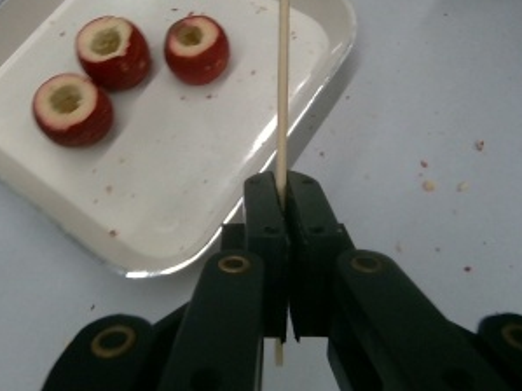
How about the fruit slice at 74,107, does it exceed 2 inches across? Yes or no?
No
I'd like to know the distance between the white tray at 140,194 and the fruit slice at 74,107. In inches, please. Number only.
1.8
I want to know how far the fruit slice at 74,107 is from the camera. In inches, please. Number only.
6.2
